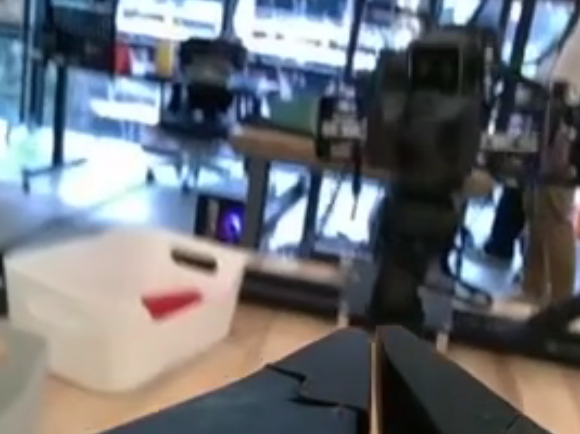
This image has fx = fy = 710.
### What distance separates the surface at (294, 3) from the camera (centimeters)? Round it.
436cm.

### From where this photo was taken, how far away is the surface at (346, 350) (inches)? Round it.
4in.

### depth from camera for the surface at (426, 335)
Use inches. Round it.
It's about 29in away.

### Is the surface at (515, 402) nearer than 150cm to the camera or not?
yes

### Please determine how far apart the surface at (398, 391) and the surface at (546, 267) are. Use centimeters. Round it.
roughly 317cm

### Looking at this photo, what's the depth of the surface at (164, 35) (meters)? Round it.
It's roughly 4.39m from the lens.

